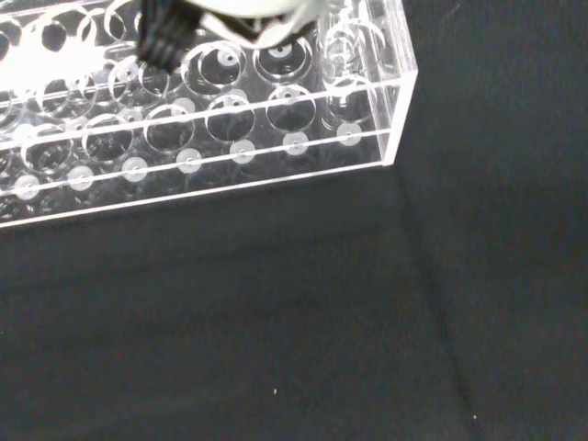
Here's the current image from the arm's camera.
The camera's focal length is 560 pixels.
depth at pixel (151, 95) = 239 mm
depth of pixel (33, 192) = 248 mm
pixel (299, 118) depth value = 250 mm
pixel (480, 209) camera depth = 236 mm
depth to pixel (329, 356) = 223 mm
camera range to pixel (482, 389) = 216 mm
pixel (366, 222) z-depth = 238 mm
